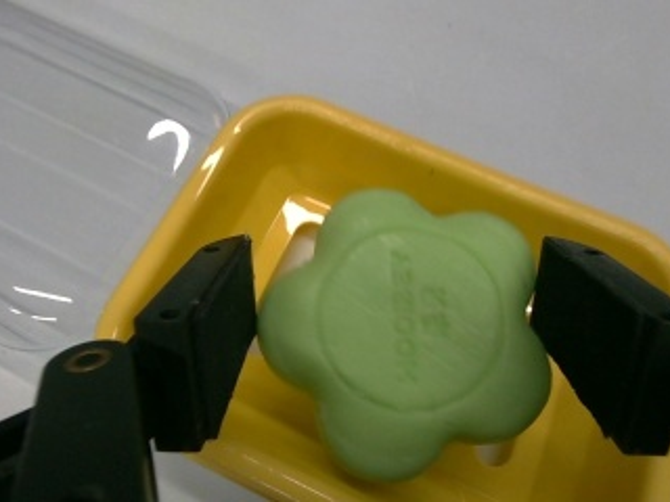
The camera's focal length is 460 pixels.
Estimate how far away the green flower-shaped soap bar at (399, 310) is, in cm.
10.1
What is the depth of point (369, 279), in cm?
9.7
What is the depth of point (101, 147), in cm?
15.8
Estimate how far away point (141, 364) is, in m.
0.066
